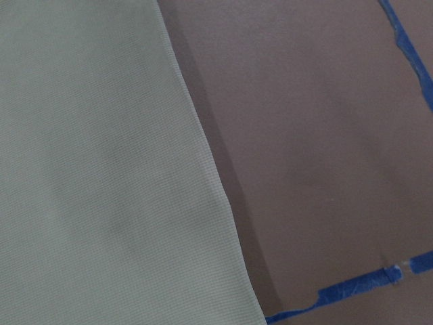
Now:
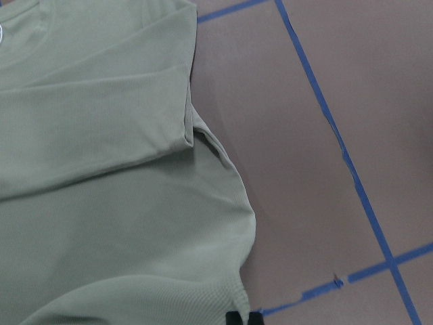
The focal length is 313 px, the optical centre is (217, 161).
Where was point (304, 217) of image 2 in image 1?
[321, 151]
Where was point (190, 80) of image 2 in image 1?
out of view
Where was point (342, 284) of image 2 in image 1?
[398, 274]
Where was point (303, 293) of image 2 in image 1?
[319, 292]
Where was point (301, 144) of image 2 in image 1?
[314, 25]
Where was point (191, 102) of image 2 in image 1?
out of view
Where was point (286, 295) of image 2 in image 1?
[287, 294]
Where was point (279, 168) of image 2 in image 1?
[273, 70]
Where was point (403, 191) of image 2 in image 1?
out of view
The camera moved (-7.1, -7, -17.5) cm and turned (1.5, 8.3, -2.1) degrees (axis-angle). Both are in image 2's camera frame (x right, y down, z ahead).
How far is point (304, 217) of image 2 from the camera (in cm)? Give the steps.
Same point in image 1: (321, 151)
Lens distortion: small
Corrected for the turn = (321, 151) rotated by (-1.5, -8.3, 2.1) degrees = (273, 162)
Disparity in y = 162 − 217 = -55 px
Pixels from centre = 162 − 161 = 1 px
Depth = (focal length × move down − pixels from centre × move ahead) / disparity = (313 × (-7) − 1 × (-17.5)) / (-55) = (-2191 − (-17.5)) / (-55) = -2173.5 / (-55) = 39.5 cm
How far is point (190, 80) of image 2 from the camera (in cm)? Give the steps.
Same point in image 1: out of view, so can't triangulate
Depth by eye ≈ 43.6 cm
